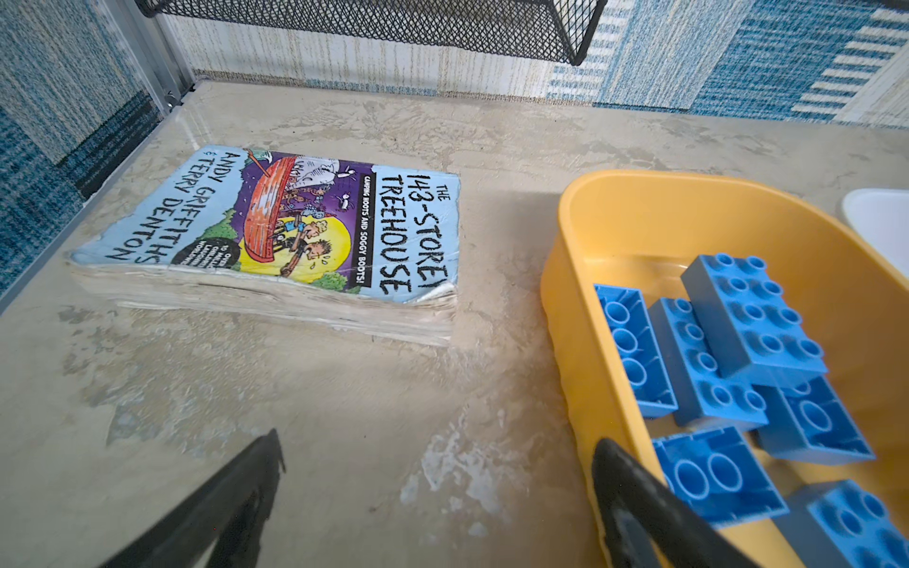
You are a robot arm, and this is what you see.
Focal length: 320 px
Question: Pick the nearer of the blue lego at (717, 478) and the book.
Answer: The blue lego.

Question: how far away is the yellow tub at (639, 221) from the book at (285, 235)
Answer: 22.0 centimetres.

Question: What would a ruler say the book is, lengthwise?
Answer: 19.1 centimetres.

